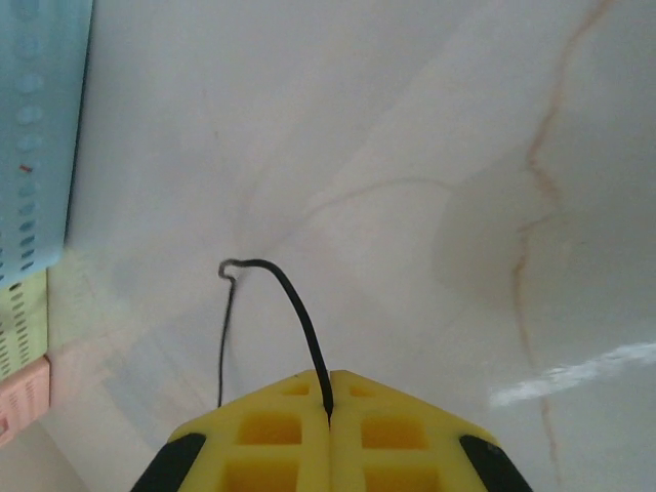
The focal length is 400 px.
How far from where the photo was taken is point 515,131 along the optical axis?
0.251ft

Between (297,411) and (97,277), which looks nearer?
(297,411)

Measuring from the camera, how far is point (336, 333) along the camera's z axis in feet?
0.431

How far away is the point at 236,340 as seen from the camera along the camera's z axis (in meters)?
0.172

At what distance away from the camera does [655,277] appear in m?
0.073

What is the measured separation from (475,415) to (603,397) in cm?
3.4

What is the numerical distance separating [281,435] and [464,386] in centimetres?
5.9

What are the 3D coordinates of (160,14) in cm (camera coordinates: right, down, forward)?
(-4.9, -6.9, 11.8)

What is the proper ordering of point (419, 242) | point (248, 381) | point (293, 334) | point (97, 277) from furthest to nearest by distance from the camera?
point (97, 277) → point (248, 381) → point (293, 334) → point (419, 242)

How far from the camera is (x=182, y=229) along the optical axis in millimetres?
160

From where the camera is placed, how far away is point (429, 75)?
8.1 cm

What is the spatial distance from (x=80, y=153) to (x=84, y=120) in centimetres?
2.1

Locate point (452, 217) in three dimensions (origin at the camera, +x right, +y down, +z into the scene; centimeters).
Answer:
(2.9, -0.6, 9.1)

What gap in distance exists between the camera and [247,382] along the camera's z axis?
0.182 metres

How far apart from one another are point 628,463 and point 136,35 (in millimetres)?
179

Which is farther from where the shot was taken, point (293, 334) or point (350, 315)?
point (293, 334)

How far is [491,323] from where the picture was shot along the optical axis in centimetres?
9.7

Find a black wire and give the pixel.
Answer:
[300,308]
